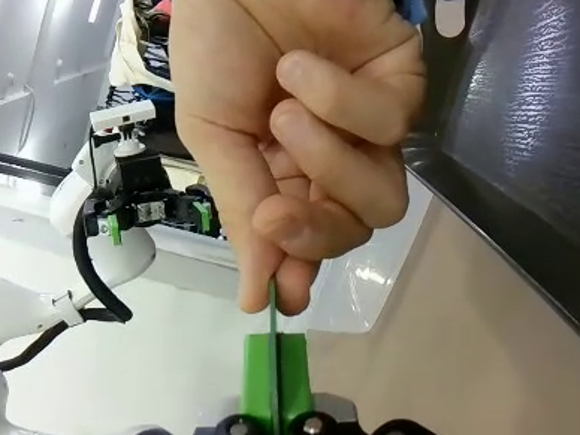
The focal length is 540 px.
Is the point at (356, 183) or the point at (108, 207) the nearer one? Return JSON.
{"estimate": "point at (356, 183)"}
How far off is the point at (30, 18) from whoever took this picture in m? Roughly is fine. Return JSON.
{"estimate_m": 3.4}
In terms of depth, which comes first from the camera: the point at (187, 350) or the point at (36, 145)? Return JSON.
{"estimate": "point at (187, 350)"}
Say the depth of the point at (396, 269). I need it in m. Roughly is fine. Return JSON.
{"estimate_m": 0.6}
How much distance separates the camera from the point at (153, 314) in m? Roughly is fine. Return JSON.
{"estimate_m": 1.9}
